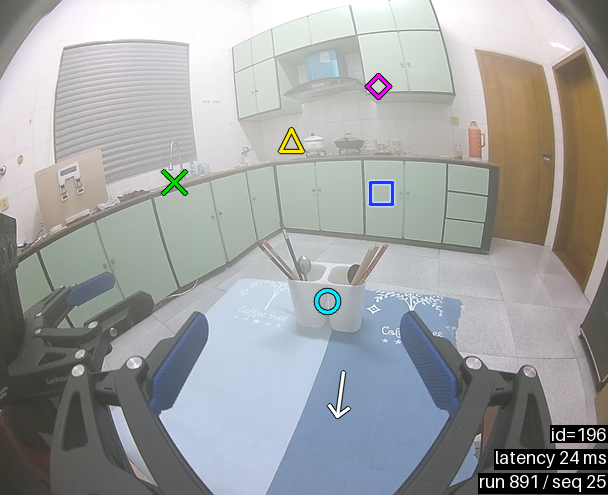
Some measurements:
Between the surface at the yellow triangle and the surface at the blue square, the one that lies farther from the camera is the surface at the yellow triangle.
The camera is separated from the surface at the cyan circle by 45 cm.
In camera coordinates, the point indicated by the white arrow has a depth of 28 cm.
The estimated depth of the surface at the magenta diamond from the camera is 158 cm.
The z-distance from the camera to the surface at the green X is 189 cm.
